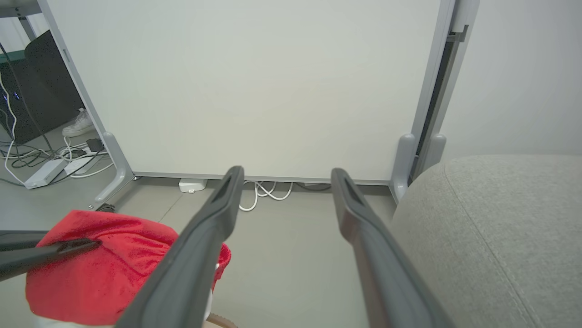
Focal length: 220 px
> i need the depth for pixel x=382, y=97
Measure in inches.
22.1 in
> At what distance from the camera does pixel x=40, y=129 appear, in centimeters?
129.7 cm
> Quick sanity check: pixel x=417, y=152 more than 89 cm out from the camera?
Nope
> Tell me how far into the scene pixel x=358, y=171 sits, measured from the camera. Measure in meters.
0.692 m
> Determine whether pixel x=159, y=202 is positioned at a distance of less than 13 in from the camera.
Nope
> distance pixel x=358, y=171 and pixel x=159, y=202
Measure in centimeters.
70.4 cm
